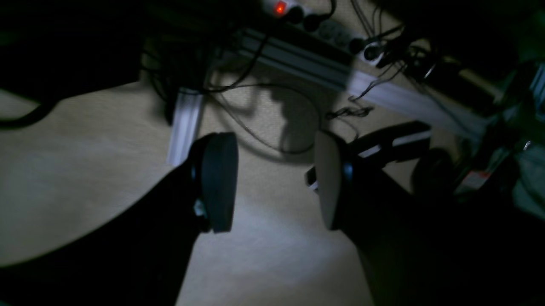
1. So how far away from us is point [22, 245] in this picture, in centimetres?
approximately 29.5 centimetres
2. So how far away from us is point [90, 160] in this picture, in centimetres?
approximately 25.9 centimetres
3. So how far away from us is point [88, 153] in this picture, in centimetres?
approximately 25.5 centimetres
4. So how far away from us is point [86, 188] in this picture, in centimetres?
approximately 27.2 centimetres
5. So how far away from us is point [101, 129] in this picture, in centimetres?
approximately 24.6 centimetres
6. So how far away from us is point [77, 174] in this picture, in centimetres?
approximately 26.4 centimetres
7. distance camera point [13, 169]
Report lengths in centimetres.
approximately 25.8 centimetres
